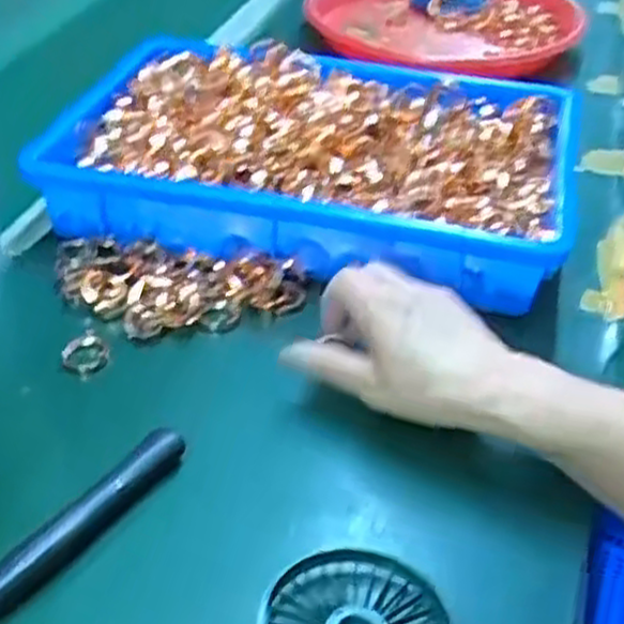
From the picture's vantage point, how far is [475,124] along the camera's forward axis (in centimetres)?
66.8

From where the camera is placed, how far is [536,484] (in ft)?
1.440

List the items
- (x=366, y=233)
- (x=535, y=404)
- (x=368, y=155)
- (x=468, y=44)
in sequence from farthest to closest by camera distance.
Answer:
(x=468, y=44) → (x=368, y=155) → (x=366, y=233) → (x=535, y=404)

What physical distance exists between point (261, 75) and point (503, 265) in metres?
0.273

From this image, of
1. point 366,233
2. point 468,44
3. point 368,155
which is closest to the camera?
point 366,233

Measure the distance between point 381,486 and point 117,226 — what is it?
10.53 inches

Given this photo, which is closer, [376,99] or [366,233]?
[366,233]

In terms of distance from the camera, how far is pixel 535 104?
66.8 cm

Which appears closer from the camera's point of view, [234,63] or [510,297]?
[510,297]

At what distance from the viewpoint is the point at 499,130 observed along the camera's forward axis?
0.660 m

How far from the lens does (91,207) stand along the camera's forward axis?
0.568m

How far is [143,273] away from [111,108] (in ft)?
0.524

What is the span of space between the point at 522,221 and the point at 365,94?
18.3 centimetres

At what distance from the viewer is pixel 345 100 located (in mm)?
657

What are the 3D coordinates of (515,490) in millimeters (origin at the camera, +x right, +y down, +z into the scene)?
(109, 97, 438)

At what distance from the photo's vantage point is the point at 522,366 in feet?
1.379

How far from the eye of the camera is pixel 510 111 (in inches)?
26.48

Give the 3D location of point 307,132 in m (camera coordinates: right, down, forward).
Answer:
(-0.004, -0.134, 0.639)

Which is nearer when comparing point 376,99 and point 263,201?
point 263,201

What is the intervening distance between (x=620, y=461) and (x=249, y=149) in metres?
0.361

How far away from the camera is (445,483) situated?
0.442m

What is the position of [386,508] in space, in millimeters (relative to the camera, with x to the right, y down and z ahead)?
(39, 103, 422)

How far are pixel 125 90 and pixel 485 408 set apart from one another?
1.254 feet
